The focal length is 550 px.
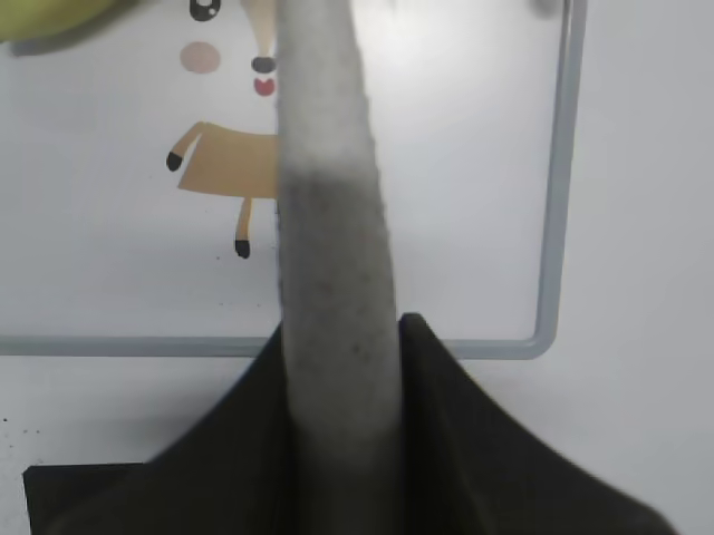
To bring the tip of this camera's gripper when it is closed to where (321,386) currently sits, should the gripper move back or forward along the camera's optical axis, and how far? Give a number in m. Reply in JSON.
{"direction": "back", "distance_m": 0.037}

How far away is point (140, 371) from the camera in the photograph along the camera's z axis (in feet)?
0.730

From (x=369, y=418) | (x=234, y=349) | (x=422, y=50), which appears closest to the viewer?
(x=369, y=418)

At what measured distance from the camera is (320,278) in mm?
83

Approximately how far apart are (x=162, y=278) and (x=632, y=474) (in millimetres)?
209

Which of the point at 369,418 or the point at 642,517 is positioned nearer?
the point at 642,517

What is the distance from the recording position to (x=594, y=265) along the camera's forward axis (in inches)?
8.36

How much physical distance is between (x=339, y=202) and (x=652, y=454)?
21.4cm

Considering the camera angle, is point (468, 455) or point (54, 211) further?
point (54, 211)

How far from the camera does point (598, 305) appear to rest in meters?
0.216

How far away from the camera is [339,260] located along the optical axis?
83mm

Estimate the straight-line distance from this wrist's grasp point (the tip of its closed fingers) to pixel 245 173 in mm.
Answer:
103

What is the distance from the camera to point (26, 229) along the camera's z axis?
0.671ft

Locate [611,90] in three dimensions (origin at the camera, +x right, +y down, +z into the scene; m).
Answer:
(0.091, -0.056, 0.198)

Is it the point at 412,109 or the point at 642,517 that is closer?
the point at 642,517

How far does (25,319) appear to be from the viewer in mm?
212

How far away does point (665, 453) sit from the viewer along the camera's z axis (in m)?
0.230

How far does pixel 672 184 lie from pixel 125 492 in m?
0.209

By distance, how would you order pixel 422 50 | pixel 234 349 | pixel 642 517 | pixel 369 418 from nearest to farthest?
pixel 642 517, pixel 369 418, pixel 422 50, pixel 234 349

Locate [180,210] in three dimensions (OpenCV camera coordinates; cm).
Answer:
(-6.6, -1.4, 20.3)

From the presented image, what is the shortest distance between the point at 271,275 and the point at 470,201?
0.080 m

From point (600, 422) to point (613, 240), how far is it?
7.7 centimetres

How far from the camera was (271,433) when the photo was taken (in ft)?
0.252

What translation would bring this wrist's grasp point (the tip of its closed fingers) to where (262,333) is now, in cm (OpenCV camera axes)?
(-3.6, 0.8, 9.3)

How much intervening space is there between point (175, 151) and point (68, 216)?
0.048m

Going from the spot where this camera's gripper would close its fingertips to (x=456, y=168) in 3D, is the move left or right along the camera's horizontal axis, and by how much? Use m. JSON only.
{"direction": "right", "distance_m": 0.037}

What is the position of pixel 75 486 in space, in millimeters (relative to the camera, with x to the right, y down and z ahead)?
(-118, 99, 229)
